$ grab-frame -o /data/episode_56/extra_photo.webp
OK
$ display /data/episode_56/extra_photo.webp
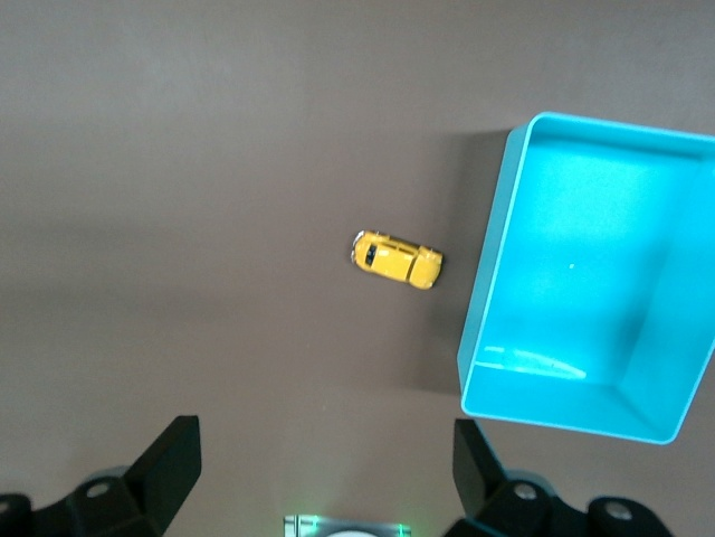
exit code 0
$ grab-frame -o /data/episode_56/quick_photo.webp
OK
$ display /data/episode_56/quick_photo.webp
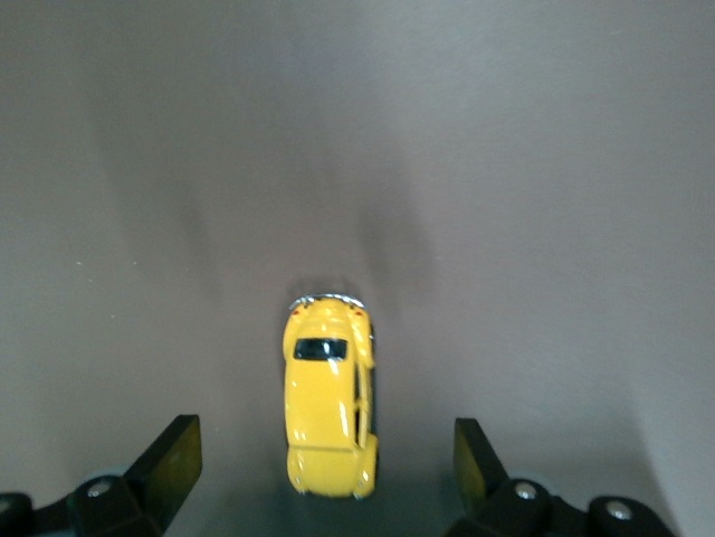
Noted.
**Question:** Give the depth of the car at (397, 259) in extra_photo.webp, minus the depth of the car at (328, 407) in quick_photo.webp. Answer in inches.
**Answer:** 11.8 inches

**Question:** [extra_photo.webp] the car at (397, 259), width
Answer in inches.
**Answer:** 1.8 inches

